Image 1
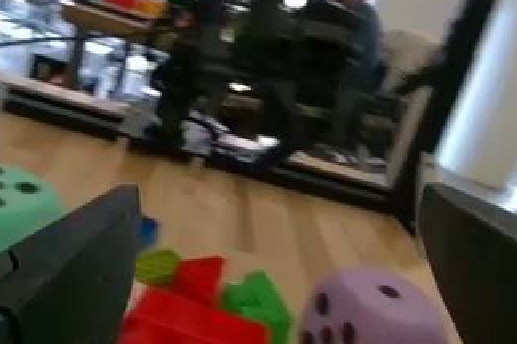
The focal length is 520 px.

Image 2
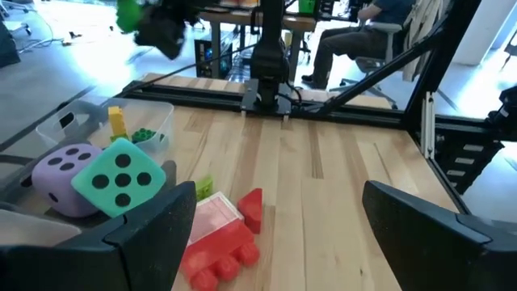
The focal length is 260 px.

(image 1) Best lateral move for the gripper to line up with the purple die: right.
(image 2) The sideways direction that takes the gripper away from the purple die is right.
